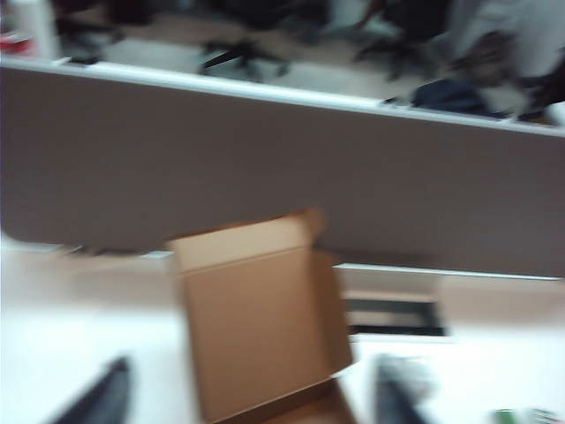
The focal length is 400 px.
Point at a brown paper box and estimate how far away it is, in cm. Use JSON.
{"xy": [261, 299], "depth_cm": 55.6}
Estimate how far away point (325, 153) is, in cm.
58.3
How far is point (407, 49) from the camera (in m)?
3.598
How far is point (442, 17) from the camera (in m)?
3.067
